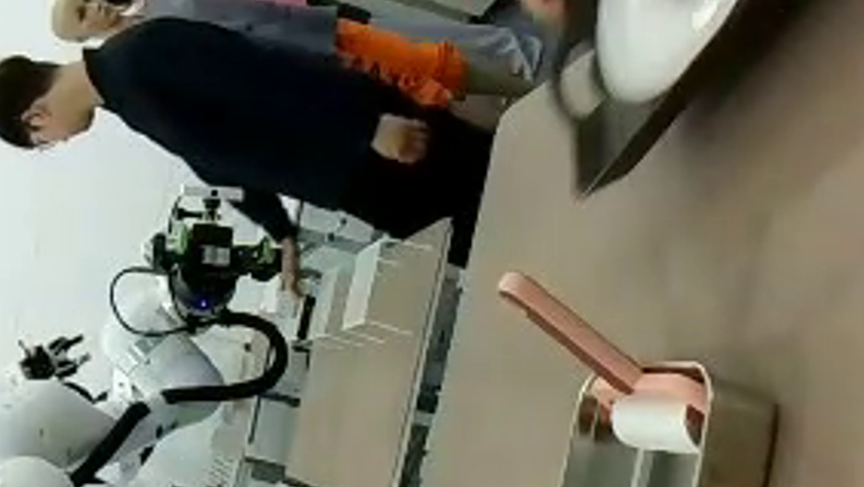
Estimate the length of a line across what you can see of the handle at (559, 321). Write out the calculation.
Physical span ~ 10.9 cm
Edges: (504, 276), (636, 385)
Span in pixels = sqrt((636 - 504)**2 + (385 - 276)**2) = 171 px
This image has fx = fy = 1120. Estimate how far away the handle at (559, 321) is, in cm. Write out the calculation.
Depth = focal length * physical span / span in pixels = 1120 * 10.9 / 171 = 71.4 cm
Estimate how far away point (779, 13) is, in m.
0.75
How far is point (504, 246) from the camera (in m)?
1.20
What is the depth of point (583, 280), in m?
0.97
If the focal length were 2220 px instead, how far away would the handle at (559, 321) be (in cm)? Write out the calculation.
Depth = focal length * physical span / span in pixels = 2220 * 10.9 / 171 = 141.5 cm
